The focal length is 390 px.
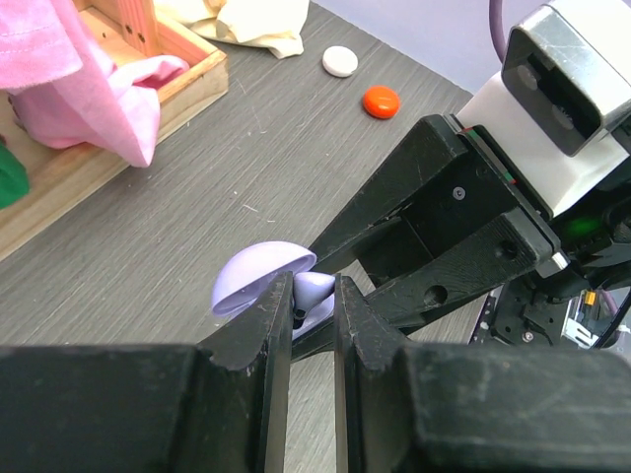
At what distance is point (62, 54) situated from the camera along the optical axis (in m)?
0.17

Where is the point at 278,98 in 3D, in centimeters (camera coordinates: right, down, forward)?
(-4.8, -18.1, 49.8)

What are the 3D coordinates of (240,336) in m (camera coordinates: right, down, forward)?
(-0.017, 0.022, 0.085)

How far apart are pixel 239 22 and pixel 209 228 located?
0.937ft

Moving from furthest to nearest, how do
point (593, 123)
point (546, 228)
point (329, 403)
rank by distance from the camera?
point (329, 403), point (546, 228), point (593, 123)

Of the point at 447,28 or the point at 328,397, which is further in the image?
the point at 447,28

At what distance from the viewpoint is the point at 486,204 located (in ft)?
0.51

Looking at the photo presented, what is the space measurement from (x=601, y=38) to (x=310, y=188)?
0.34 meters

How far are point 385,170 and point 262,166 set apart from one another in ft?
0.97

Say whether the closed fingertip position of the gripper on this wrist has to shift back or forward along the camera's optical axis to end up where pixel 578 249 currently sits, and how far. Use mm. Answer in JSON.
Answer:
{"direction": "forward", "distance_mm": 97}

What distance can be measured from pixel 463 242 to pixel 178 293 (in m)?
0.28

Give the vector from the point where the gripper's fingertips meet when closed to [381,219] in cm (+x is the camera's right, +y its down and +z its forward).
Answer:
(3.1, -2.5, 1.8)

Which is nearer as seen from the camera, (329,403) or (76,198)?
(329,403)

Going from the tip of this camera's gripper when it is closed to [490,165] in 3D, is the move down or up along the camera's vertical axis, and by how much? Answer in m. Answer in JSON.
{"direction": "up", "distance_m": 0.045}

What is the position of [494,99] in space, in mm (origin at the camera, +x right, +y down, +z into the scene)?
(72, -56, 154)

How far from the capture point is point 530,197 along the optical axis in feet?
0.50

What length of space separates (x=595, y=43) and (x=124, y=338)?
35.5cm

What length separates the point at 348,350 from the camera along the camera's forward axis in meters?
0.08

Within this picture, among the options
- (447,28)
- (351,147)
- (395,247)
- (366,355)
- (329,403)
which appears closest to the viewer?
(366,355)

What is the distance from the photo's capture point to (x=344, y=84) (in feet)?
1.76

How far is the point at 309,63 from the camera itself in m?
0.54

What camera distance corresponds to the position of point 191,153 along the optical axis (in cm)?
43.1

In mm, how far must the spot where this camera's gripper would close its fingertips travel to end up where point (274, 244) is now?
20

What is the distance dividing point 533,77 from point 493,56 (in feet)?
1.80

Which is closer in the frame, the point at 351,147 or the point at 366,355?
the point at 366,355

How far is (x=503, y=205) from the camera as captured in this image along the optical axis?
15.0 cm

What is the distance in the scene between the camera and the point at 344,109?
0.51 meters
